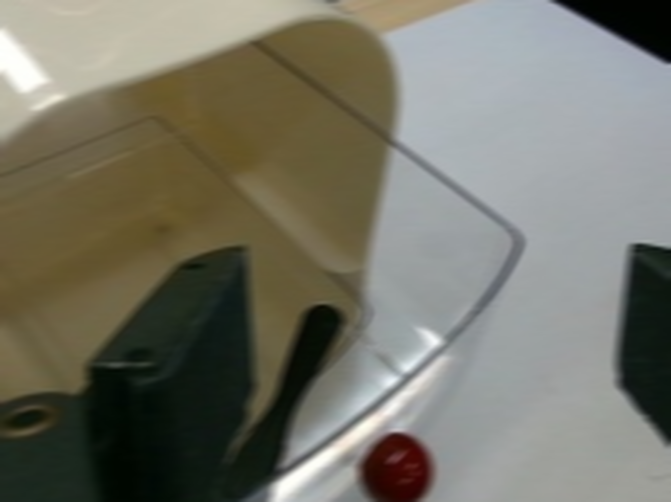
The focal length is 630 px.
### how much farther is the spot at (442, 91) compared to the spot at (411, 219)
approximately 30.0cm

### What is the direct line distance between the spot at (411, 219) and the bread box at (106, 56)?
approximately 10.6cm

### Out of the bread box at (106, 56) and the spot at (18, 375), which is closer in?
the bread box at (106, 56)

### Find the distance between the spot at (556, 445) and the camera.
approximately 30.1cm

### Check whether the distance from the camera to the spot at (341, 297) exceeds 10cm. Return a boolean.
true

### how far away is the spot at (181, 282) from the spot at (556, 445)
approximately 26.6cm

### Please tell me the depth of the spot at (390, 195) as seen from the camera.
approximately 20.0cm

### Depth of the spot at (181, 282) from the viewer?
approximately 8.7cm

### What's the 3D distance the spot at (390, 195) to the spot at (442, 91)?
approximately 32.4cm

